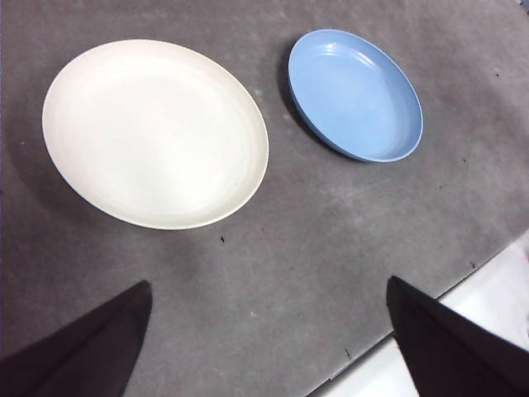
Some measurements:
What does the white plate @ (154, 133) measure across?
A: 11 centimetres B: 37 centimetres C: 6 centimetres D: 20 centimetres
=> D: 20 centimetres
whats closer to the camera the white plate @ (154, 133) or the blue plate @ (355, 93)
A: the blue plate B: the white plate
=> B: the white plate
